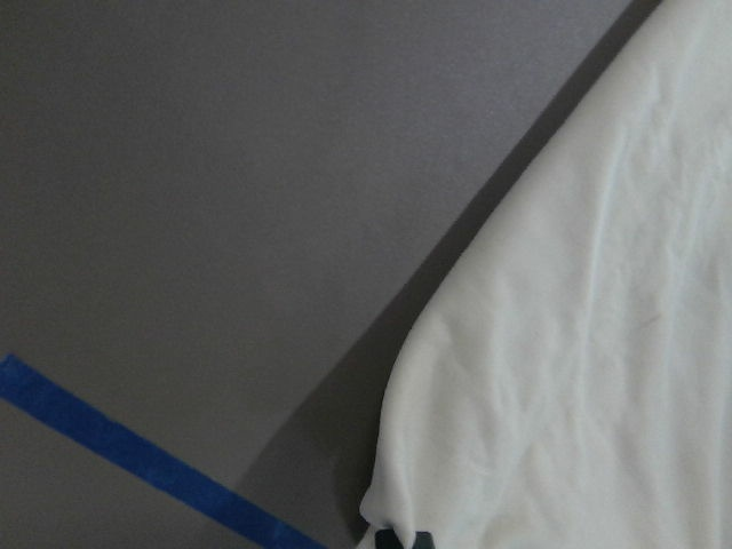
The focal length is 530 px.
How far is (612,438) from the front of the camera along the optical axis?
0.245m

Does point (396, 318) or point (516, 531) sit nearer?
point (396, 318)

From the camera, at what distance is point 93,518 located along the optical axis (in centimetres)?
15.4

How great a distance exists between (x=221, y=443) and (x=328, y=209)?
80 millimetres

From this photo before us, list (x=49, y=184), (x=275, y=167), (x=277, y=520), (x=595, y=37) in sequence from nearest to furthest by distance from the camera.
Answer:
(x=49, y=184) → (x=275, y=167) → (x=277, y=520) → (x=595, y=37)

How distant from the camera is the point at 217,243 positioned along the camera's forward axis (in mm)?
154

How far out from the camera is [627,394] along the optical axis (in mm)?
245

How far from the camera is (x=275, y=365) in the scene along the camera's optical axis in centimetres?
16.8

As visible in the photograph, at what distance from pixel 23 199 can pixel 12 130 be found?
17mm

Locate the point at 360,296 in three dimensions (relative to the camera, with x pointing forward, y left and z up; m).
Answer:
(0.176, 0.002, -0.006)

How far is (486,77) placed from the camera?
0.182m

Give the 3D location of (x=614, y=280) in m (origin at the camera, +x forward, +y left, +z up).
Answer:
(0.231, -0.108, -0.001)

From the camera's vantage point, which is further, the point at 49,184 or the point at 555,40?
the point at 555,40

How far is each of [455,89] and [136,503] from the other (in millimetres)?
164

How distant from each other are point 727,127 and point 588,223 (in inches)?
3.83

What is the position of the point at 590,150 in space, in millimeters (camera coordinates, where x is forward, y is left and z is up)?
(210, -89, 50)

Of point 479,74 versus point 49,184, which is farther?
point 479,74

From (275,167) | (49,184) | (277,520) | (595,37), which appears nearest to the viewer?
(49,184)

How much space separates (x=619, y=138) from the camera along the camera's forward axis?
215 mm

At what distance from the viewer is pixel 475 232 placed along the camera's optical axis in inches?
7.57

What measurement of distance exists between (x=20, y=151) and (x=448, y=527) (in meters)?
0.179

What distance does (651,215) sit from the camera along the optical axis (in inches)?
9.21

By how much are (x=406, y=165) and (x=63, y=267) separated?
0.104 meters
